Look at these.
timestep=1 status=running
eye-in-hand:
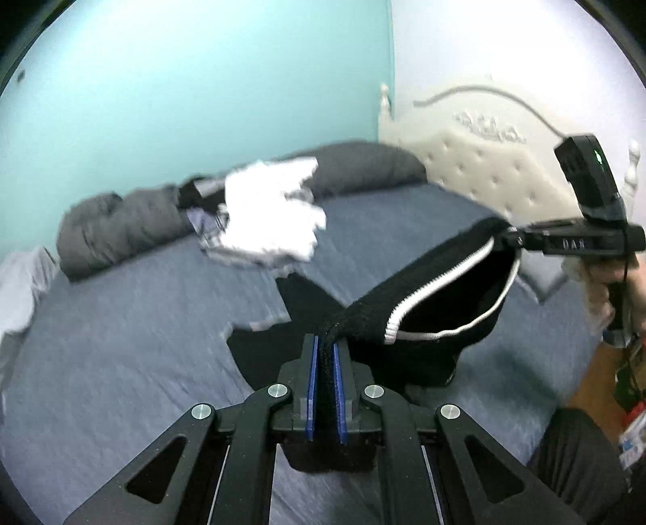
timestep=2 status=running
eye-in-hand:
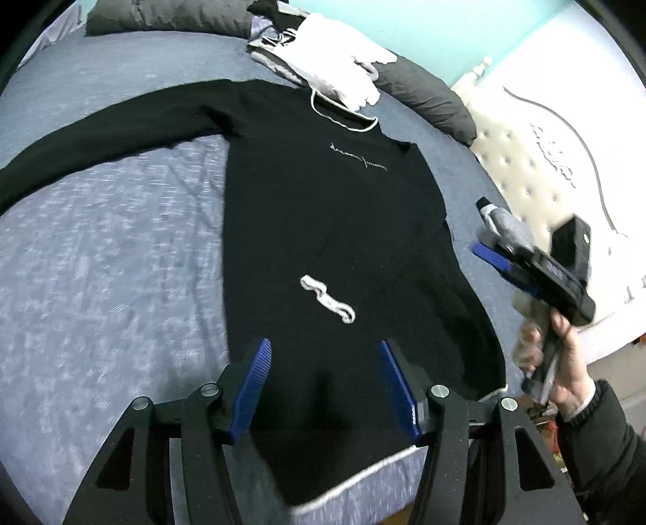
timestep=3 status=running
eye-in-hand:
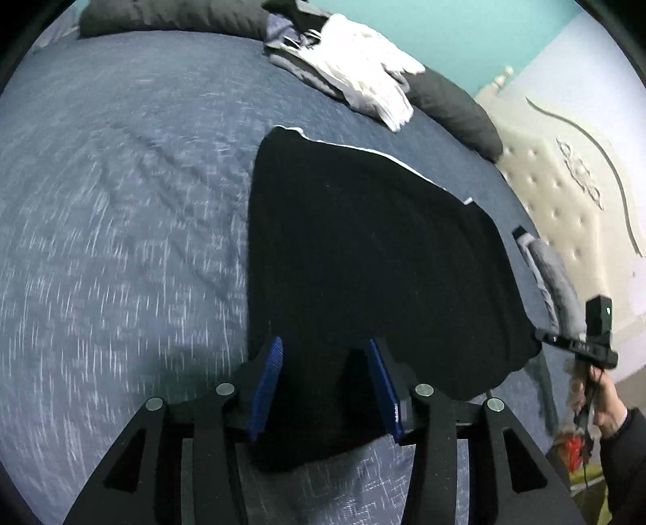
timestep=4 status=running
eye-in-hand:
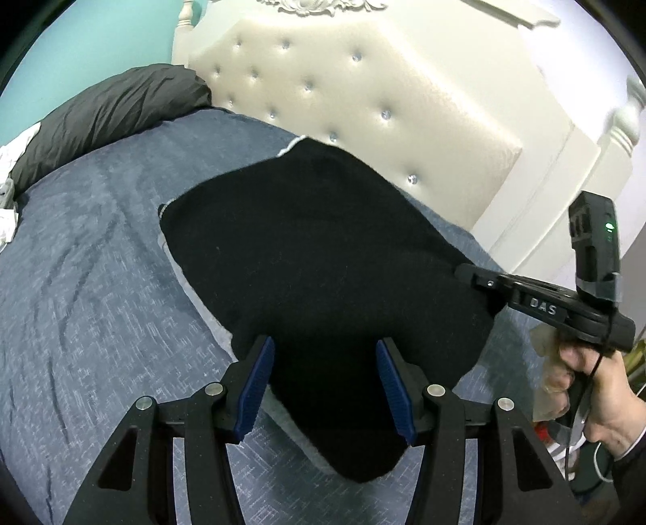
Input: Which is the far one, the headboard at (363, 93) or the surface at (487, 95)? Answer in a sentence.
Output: Between the headboard at (363, 93) and the surface at (487, 95), the greater distance from the camera belongs to the headboard at (363, 93).
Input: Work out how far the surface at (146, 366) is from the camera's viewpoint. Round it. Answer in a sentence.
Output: Relative to the camera, the surface at (146, 366) sits at a depth of 0.20 metres.
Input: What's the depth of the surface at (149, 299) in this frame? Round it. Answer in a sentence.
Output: From where the picture was taken, the surface at (149, 299) is about 0.25 metres away.
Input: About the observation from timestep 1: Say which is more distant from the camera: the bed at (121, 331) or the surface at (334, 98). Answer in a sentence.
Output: Seen from the camera, of the bed at (121, 331) and the surface at (334, 98) the further one is the surface at (334, 98).
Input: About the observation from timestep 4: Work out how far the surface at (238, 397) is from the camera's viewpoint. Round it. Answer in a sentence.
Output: From the look of it, the surface at (238, 397) is 0.07 metres from the camera.
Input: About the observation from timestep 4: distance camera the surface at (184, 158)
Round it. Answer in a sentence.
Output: In camera coordinates, the surface at (184, 158) has a depth of 0.43 metres.
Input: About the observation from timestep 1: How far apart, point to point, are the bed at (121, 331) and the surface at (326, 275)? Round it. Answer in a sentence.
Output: The 3D distance between the bed at (121, 331) and the surface at (326, 275) comes to 0.57 metres.
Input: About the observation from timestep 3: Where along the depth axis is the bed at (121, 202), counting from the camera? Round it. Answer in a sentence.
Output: Measured from the camera, the bed at (121, 202) is 0.13 metres away.
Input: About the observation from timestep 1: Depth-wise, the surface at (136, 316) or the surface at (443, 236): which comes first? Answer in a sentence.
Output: When the surface at (136, 316) and the surface at (443, 236) are compared by distance to the camera, the closer is the surface at (136, 316).
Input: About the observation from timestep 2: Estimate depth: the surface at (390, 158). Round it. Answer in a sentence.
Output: The surface at (390, 158) has a depth from the camera of 0.46 metres.
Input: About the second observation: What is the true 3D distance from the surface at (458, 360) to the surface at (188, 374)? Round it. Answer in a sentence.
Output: In the real scene, the surface at (458, 360) and the surface at (188, 374) are separated by 0.32 metres, point to point.
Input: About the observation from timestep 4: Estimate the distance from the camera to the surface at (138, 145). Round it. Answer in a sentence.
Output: The distance from the camera to the surface at (138, 145) is 0.46 metres.
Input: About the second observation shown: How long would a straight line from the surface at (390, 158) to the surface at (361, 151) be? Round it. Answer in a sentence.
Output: The 3D distance between the surface at (390, 158) and the surface at (361, 151) comes to 0.08 metres.
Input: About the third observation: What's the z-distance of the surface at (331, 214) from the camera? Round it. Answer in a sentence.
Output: The scene depth at the surface at (331, 214) is 0.19 metres.
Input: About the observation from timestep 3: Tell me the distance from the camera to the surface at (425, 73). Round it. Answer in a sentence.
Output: The camera sees the surface at (425, 73) at a depth of 0.64 metres.
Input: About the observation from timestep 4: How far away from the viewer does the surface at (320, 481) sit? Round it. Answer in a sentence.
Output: The scene depth at the surface at (320, 481) is 0.16 metres.
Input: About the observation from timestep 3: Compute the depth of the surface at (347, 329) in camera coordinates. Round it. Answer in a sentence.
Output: The surface at (347, 329) appears at a camera distance of 0.15 metres.
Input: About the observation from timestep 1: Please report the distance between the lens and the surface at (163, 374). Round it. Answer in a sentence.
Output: The z-distance from the camera to the surface at (163, 374) is 0.39 metres.
